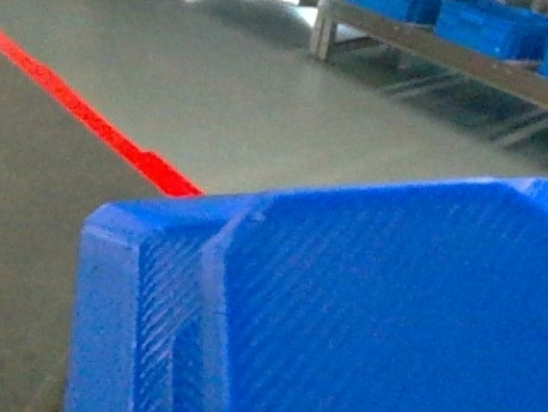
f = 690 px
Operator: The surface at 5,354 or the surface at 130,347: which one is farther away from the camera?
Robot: surface at 5,354
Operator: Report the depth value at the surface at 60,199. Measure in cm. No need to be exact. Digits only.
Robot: 64
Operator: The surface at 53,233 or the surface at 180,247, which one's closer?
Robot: surface at 180,247
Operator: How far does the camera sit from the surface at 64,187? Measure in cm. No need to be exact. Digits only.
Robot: 66
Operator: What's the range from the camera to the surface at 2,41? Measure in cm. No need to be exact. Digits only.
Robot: 95
